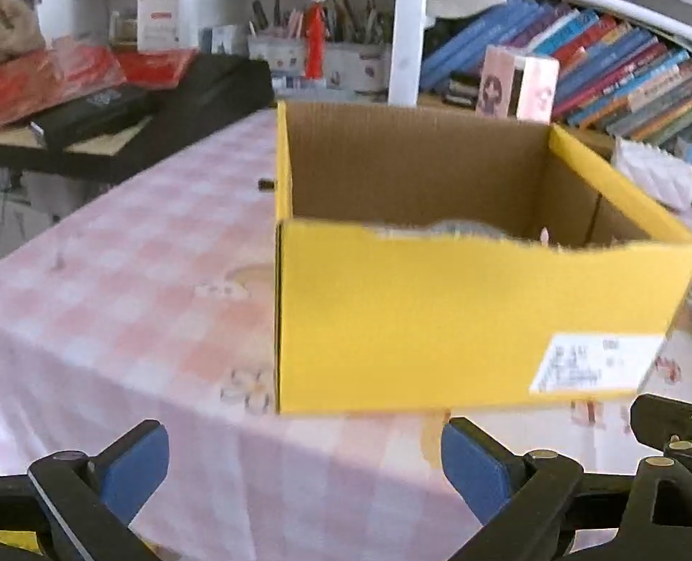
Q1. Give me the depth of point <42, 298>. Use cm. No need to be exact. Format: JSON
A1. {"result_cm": 35}

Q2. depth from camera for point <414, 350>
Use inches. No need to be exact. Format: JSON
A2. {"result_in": 10}

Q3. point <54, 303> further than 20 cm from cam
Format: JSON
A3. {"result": true}

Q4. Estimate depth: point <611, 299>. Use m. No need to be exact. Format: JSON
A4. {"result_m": 0.26}

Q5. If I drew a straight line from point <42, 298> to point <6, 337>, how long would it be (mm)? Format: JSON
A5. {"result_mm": 42}

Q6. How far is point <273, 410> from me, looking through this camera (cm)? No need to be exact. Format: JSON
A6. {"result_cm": 28}

